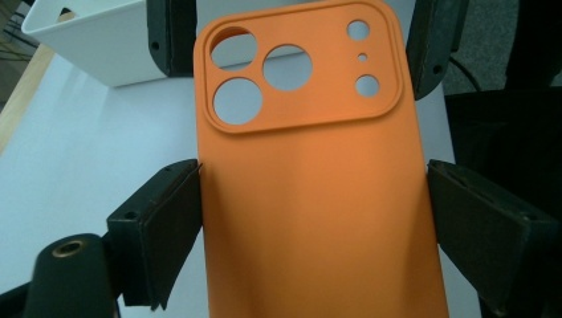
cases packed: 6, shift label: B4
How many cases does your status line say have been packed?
6 cases
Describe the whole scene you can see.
An orange phone case with round camera cutouts is held upright between dark gripper parts on both sides. Behind it is a pale tabletop with a white container at the upper left, and the right side of the background is dark.
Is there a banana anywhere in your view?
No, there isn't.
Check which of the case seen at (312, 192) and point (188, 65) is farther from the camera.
Point (188, 65).
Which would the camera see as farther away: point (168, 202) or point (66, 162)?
Point (66, 162).
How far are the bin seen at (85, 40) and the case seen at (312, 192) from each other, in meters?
Around 0.295 metres.
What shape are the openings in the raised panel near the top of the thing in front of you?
Round holes
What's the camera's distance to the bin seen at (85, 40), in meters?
Around 0.269 metres.
